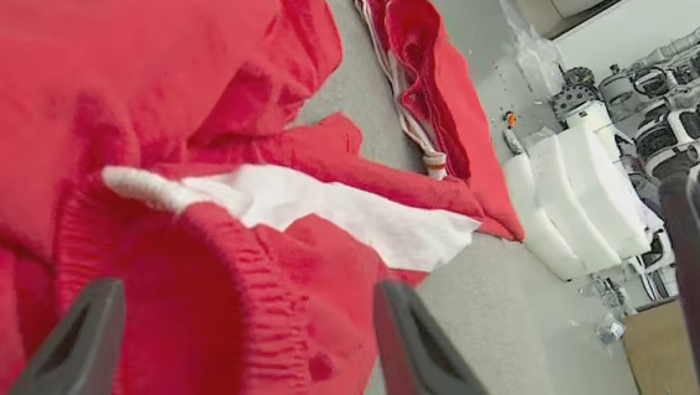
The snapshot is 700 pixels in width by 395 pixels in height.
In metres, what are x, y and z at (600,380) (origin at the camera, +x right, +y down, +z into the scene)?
(0.826, 0.614, 2.128)

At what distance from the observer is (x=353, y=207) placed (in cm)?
27.4

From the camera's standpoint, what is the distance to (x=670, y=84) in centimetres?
348.4

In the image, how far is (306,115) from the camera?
319 mm

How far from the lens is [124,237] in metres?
0.122

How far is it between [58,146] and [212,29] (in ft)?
0.249

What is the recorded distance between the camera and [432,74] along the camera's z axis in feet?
1.441

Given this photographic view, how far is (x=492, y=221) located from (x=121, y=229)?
0.424m

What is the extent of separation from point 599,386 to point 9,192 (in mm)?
2257

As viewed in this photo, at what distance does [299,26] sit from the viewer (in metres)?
0.249

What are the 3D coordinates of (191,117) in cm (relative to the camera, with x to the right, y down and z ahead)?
(-4.2, -2.2, 16.0)

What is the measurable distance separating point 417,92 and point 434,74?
0.016 meters

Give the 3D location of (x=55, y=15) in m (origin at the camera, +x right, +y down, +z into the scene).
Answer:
(-0.064, -0.041, 0.128)

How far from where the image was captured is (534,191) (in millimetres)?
2117

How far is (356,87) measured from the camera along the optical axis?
1.302ft

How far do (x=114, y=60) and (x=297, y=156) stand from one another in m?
0.128

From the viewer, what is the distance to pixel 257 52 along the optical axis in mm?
207
